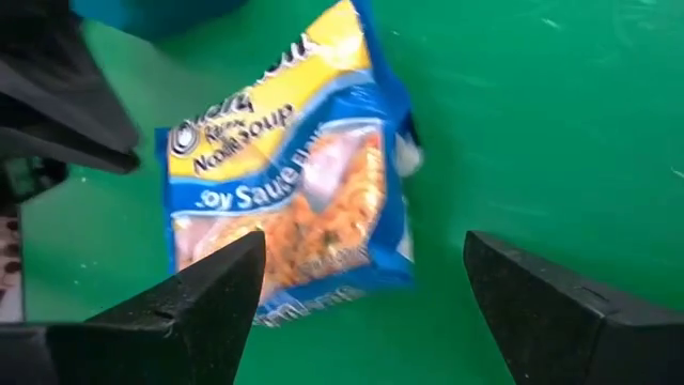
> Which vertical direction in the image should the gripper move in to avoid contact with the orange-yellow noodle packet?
down
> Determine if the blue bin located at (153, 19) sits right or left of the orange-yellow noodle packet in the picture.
left
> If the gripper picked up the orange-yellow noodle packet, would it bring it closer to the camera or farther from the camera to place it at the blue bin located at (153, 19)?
farther
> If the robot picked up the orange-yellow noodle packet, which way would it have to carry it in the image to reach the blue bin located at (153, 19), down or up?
up
